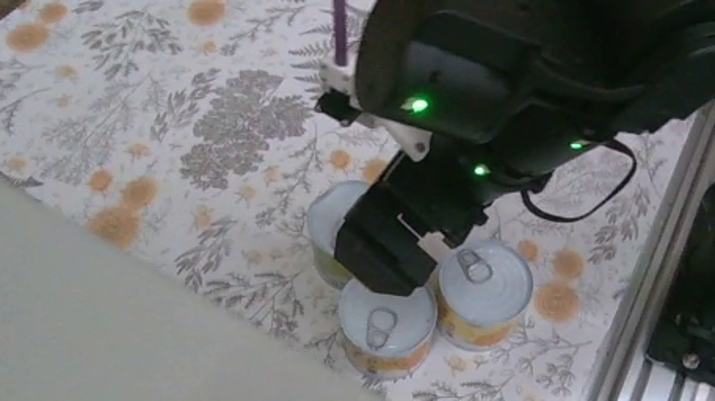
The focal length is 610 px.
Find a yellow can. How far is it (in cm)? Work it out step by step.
Pixel: (485, 281)
Endpoints: (485, 242), (485, 348)
Span in the image = 348 − 242 = 106 px
Actual span ≈ 8.8 cm
Depth = focal length × actual span / span in the image = 610 × 8.8 / 106 = 50.6 cm
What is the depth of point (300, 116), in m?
0.617
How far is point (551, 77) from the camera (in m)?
0.248
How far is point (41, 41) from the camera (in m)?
0.632
